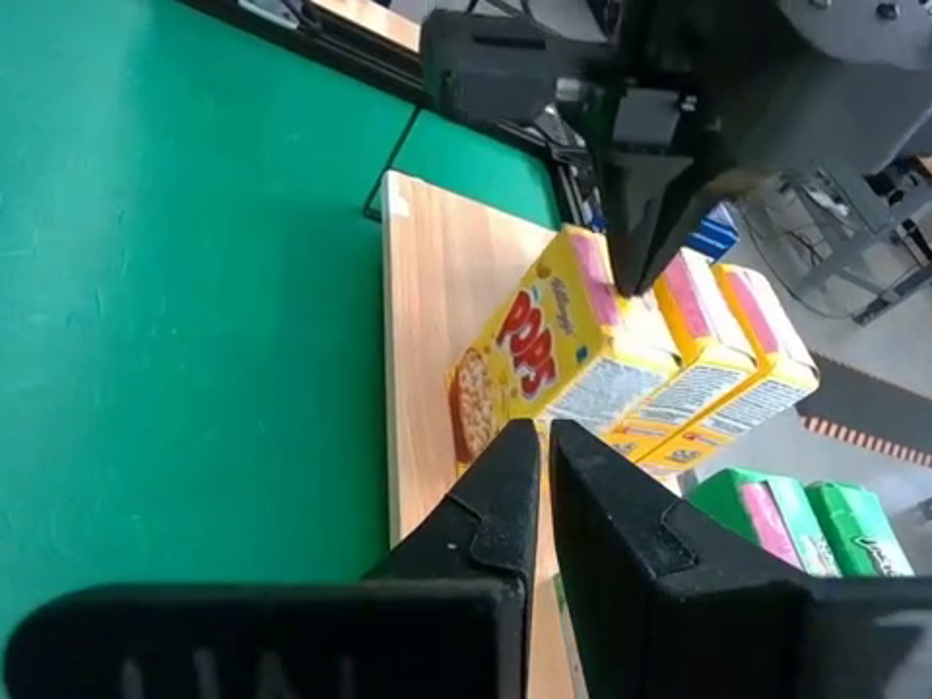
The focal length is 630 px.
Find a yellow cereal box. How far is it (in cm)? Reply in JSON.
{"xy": [569, 356], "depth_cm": 26.5}
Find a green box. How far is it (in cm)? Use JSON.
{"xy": [845, 505], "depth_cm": 25.6}
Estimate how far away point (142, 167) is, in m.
0.397
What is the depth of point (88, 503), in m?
0.266
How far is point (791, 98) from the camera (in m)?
0.155
